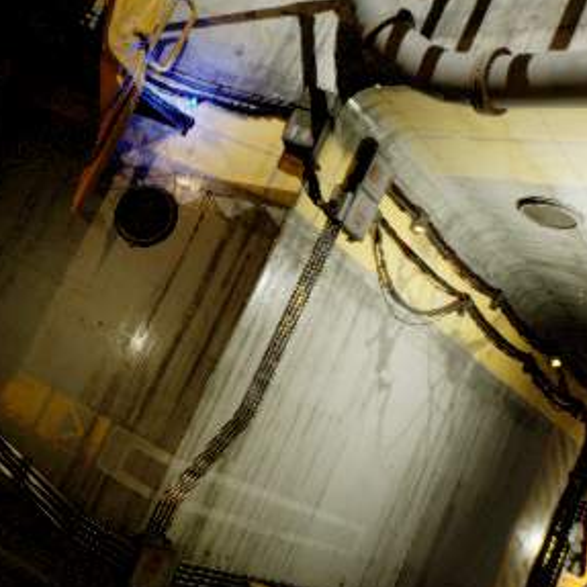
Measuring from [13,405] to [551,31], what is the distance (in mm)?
7356

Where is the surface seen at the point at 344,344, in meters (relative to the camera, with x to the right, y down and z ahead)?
(0.63, 0.67, 9.56)

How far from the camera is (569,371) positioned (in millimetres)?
15458

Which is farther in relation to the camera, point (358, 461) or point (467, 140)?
point (358, 461)

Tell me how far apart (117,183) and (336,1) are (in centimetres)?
383

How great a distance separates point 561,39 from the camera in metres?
6.84

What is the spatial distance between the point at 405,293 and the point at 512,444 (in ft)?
17.8

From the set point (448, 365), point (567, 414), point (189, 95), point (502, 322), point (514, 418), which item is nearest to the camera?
point (189, 95)

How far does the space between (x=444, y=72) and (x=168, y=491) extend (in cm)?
549

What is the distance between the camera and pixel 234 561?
29.1ft

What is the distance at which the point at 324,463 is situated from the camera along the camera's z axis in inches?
387

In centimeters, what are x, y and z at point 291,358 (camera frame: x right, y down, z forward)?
(-10, 82, 881)

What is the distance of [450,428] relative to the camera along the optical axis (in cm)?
1226

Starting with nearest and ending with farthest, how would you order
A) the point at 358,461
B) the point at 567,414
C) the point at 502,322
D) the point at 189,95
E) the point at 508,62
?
the point at 508,62 → the point at 189,95 → the point at 358,461 → the point at 502,322 → the point at 567,414

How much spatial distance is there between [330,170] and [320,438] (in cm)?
378

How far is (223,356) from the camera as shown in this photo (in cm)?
791

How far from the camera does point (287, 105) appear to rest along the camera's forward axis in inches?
330

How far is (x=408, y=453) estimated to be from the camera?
37.4 ft

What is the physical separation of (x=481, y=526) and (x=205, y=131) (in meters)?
9.78

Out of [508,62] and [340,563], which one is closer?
[508,62]

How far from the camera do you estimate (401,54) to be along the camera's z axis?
7.03 metres

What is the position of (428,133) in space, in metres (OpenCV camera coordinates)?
(1.70, -2.15, 8.92)

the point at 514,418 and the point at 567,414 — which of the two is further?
the point at 567,414
